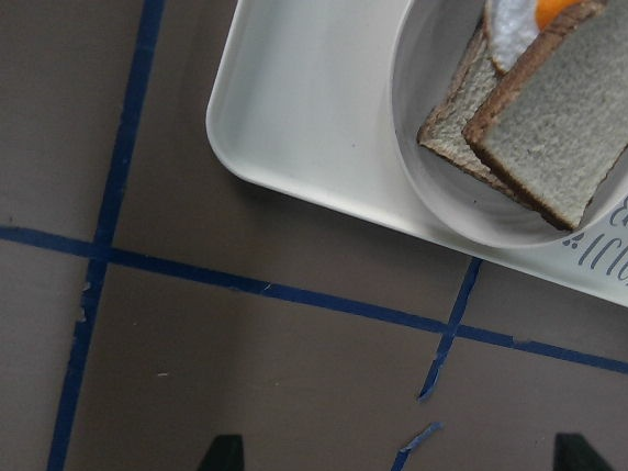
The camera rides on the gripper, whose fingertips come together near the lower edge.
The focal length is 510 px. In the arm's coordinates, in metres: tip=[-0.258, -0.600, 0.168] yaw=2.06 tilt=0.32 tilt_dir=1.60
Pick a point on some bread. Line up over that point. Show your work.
Bread: pixel (557, 121)
Going straight down, the gripper lands at: (292, 286)
Offset right in the picture ≈ 0.158 m
Offset up in the picture ≈ 0.101 m
Picture right, in the arm's axes = (cos(yaw), sin(yaw)) = (cos(2.06), sin(2.06)) = (-0.470, 0.883)
Picture up, in the arm's axes = (-sin(yaw), cos(yaw)) = (-0.883, -0.470)
Move = offset right · picture right + offset up · picture up = 0.158 · (-0.470, 0.883) + 0.101 · (-0.883, -0.470) = (-0.163, 0.092) m
Goal = tip + move = (-0.258, -0.600) + (-0.163, 0.092) = (-0.421, -0.508) m
Length of the move = √((-0.163)² + 0.092²) = 0.187 m
Lined up to begin with (within 0.02 m)? 0.187 ≥ 0.02, so no
